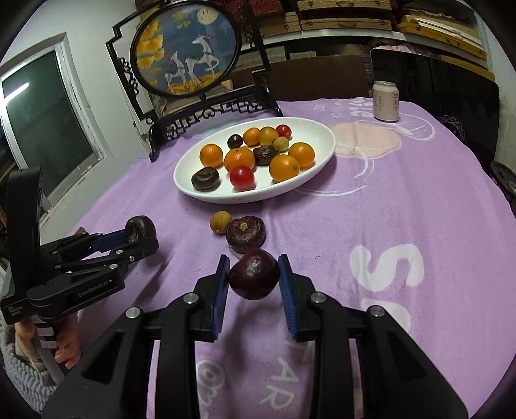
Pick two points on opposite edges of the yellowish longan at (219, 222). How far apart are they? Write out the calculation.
Real span ~ 2.7 cm
Edge pixels: (214, 233), (225, 211)
Span in pixels = sqrt((225 - 214)**2 + (233 - 211)**2) = 25 px
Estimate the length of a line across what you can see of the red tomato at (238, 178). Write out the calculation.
Real span ~ 3.1 cm
Edge pixels: (230, 180), (254, 176)
Span in pixels = sqrt((254 - 230)**2 + (180 - 176)**2) = 24 px
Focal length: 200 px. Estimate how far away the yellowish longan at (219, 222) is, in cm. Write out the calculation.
Distance from the camera = focal length * real span / span in pixels = 200 * 2.7 / 25 = 21.6 cm
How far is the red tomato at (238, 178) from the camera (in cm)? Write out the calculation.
Distance from the camera = focal length * real span / span in pixels = 200 * 3.1 / 24 = 25.8 cm
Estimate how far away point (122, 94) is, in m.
1.01
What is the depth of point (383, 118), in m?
0.34
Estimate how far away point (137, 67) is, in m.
0.36
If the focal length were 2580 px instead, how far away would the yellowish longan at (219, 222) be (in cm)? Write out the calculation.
Distance from the camera = focal length * real span / span in pixels = 2580 * 2.7 / 25 = 278.6 cm
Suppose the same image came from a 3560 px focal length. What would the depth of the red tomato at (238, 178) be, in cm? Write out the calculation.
Distance from the camera = focal length * real span / span in pixels = 3560 * 3.1 / 24 = 459.8 cm
